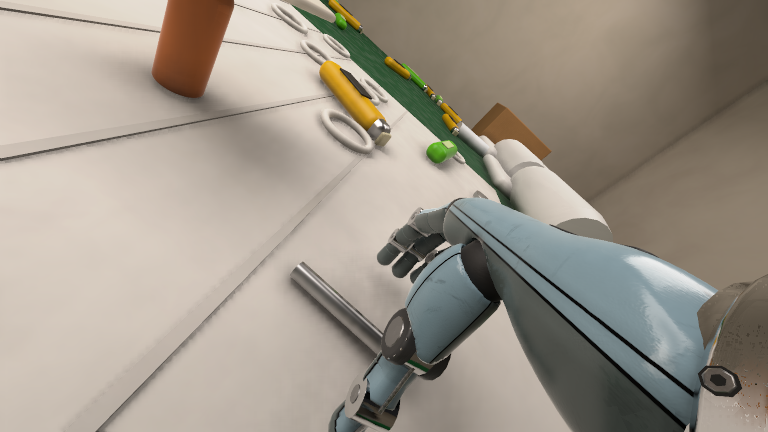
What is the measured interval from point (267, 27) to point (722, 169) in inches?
108.08

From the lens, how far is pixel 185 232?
0.575 feet

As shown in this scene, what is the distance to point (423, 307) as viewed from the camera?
10.7 centimetres

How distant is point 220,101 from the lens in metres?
0.294

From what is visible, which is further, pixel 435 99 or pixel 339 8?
pixel 435 99

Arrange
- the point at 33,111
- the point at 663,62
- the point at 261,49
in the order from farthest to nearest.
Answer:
the point at 663,62 → the point at 261,49 → the point at 33,111

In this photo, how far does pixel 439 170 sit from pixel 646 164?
103.71 inches

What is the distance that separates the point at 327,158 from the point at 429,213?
0.223 m

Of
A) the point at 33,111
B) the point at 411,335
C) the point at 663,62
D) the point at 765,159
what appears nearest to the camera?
the point at 411,335

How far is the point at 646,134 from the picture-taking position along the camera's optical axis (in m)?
2.217

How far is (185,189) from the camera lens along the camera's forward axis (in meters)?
0.196

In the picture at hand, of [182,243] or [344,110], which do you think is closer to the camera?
[182,243]

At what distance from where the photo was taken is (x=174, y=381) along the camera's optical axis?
126mm

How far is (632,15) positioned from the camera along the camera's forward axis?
191.3cm

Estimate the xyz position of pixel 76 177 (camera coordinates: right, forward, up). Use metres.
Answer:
(-0.178, 0.156, 0.022)

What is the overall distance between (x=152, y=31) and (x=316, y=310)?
0.357 meters

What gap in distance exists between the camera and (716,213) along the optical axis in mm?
1637

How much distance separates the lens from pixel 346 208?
31.2cm

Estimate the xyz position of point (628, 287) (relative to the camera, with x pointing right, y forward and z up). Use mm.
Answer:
(48, 53, -14)

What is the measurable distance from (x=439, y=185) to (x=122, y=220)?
0.539 m

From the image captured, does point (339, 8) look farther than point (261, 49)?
Yes

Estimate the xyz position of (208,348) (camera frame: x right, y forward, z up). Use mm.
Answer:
(-92, 142, -70)

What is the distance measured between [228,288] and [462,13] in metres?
2.609
